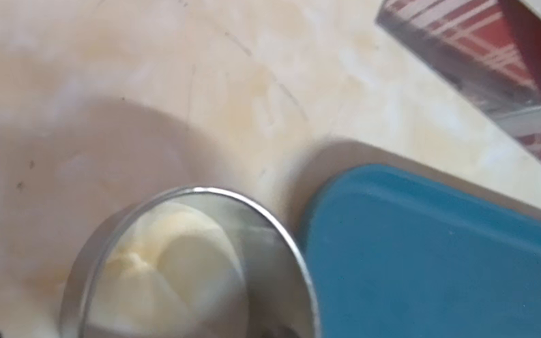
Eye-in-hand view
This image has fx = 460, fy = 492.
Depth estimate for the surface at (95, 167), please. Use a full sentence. The depth at the surface at (95, 167) is 5.8 inches.
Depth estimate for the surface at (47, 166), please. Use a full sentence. The depth at the surface at (47, 166) is 5.4 inches.
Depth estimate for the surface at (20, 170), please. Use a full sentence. The depth at the surface at (20, 170) is 5.2 inches.
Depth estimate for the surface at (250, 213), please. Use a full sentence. The depth at the surface at (250, 213) is 5.7 inches.
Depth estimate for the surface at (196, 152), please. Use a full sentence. The depth at the surface at (196, 152) is 6.6 inches.
